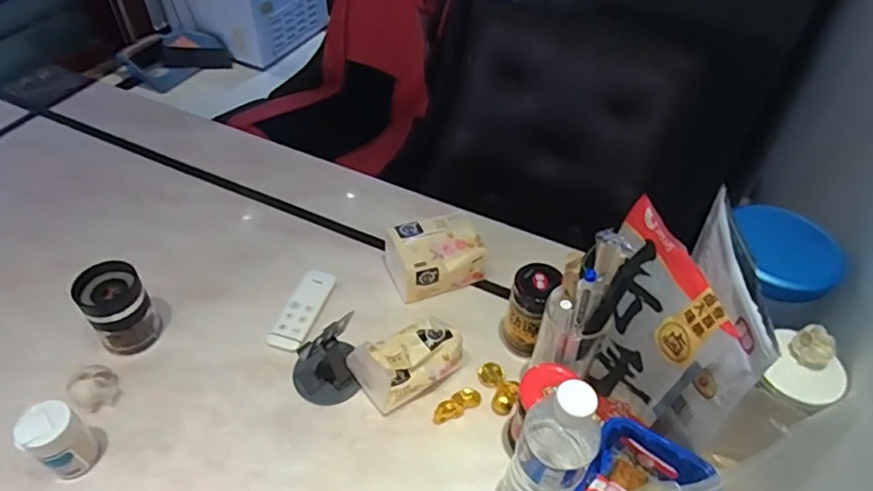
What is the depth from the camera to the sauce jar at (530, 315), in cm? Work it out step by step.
Opposite edges: (546, 263), (509, 350)
Real span across the line of sight ~ 11.9 cm
Span in the image = sqrt((546 - 509)**2 + (350 - 263)**2) = 95 px
Focal length ~ 570 px
Depth = focal length * real span / span in the image = 570 * 11.9 / 95 = 71.4 cm
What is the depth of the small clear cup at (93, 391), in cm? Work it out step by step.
Opposite edges: (66, 389), (121, 389)
Real span across the line of sight ~ 6.5 cm
Span in the image = 121 - 66 = 55 px
Depth = focal length * real span / span in the image = 570 * 6.5 / 55 = 67.4 cm
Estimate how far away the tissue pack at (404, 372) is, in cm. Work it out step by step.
Opposite edges: (361, 389), (458, 330)
Real span across the line of sight ~ 13.9 cm
Span in the image = sqrt((458 - 361)**2 + (389 - 330)**2) = 114 px
Depth = focal length * real span / span in the image = 570 * 13.9 / 114 = 69.5 cm
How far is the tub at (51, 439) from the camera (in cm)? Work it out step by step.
Opposite edges: (23, 413), (96, 463)
Real span across the line of sight ~ 9.3 cm
Span in the image = sqrt((96 - 23)**2 + (463 - 413)**2) = 88 px
Depth = focal length * real span / span in the image = 570 * 9.3 / 88 = 60.2 cm
